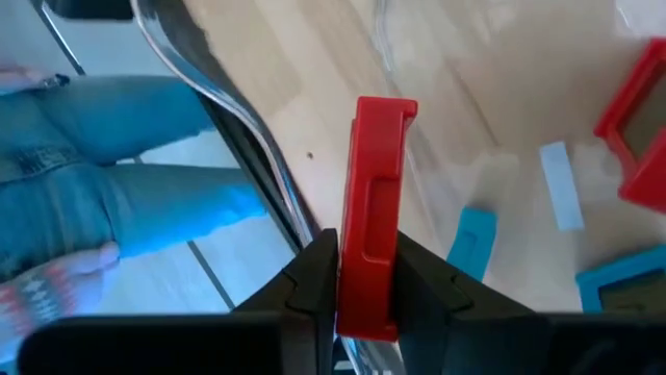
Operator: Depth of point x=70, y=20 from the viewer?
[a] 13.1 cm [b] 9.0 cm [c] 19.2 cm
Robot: [c] 19.2 cm
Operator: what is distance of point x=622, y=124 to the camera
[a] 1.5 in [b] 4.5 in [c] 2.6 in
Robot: [b] 4.5 in
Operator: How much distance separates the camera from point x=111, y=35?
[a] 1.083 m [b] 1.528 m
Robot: [b] 1.528 m
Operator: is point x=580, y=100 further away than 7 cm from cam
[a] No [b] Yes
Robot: [b] Yes
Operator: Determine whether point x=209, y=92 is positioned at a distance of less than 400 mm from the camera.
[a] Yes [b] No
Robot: [a] Yes
